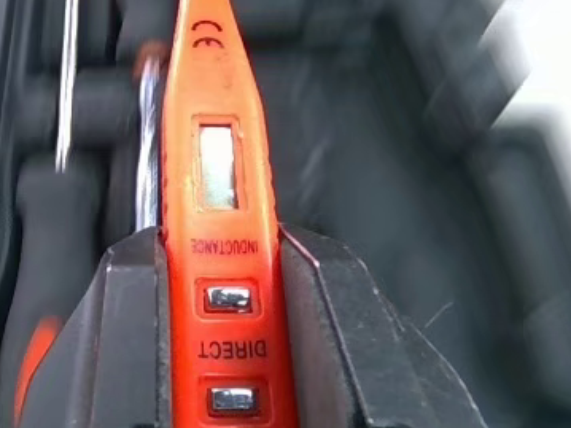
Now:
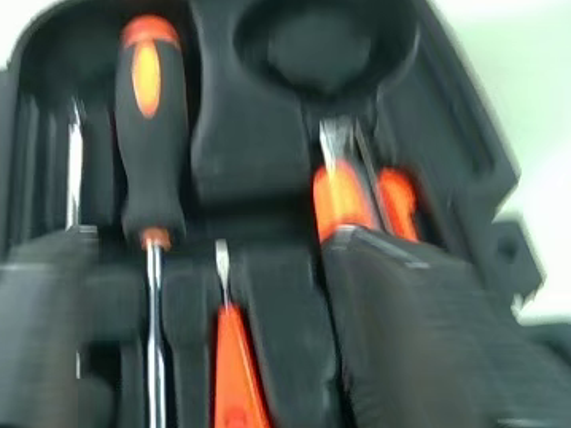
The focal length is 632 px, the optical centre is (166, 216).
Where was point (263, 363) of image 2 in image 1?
hidden
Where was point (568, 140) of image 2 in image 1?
[540, 15]
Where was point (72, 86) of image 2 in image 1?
out of view
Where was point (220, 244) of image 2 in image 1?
hidden
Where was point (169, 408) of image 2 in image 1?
[154, 203]
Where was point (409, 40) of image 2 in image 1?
out of view
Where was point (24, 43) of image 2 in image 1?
out of view
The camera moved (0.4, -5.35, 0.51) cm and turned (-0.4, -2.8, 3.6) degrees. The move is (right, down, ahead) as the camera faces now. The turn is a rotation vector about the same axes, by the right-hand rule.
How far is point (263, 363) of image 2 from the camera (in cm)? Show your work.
Same point in image 1: hidden, so can't triangulate
Depth by eye: about 15.5 cm
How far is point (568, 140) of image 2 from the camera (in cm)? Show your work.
Same point in image 1: (540, 15)
Lens distortion: too large to triangulate
Depth by eye: about 19.7 cm
